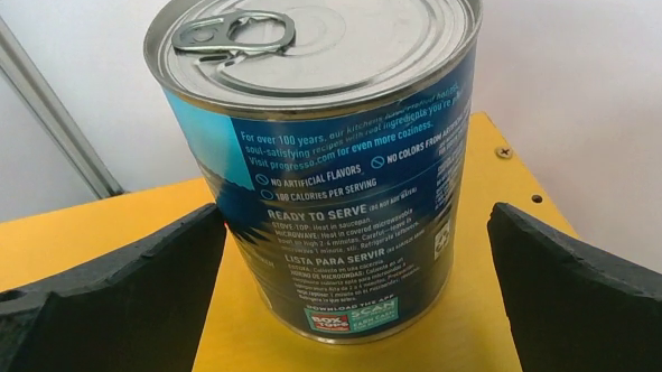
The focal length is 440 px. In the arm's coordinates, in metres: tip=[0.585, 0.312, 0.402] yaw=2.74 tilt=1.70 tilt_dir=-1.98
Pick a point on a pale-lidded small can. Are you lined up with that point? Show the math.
Pale-lidded small can: at (311, 70)
Spot straight below the gripper: (356, 211)
Offset right in the picture: about -0.004 m
Offset up in the picture: about -0.014 m, ignoring height (the point only appears above the landing spot because of the viewpoint)
Picture right, in the arm's axes = (cos(yaw), sin(yaw)) = (cos(2.74), sin(2.74)) = (-0.920, 0.391)
Picture up, in the arm's axes = (-sin(yaw), cos(yaw)) = (-0.391, -0.920)
Move = offset right * picture right + offset up * picture up = -0.004 * (-0.920, 0.391) + (-0.014) * (-0.391, -0.920) = (0.009, 0.011) m
Target = tip + move = (0.585, 0.312) + (0.009, 0.011) = (0.594, 0.323) m
Length of the move = sqrt(0.009^2 + 0.011^2) = 0.014 m
Lined up (within 0.02 m)? 0.014 < 0.02, so yes
